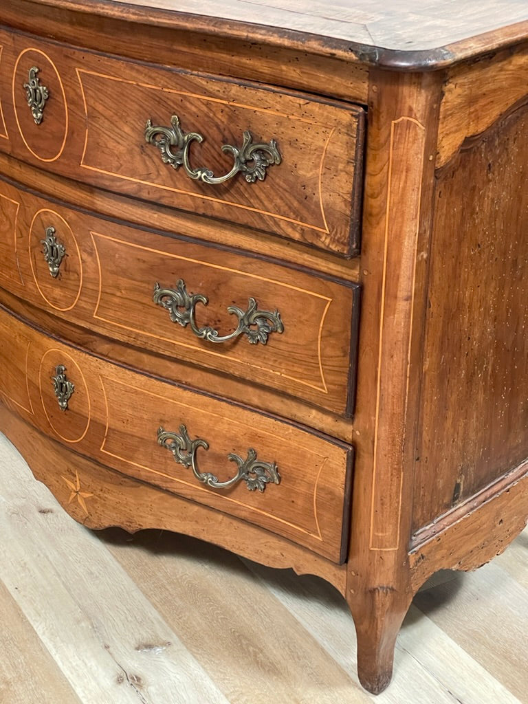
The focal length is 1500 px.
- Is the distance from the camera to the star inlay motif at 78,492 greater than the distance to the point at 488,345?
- Yep.
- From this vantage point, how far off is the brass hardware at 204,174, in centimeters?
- Approx. 174.2 centimeters.
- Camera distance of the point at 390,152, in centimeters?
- Approx. 162.4 centimeters.
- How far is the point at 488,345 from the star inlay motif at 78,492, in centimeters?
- Approx. 67.0 centimeters.
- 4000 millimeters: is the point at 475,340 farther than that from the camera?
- Nope.
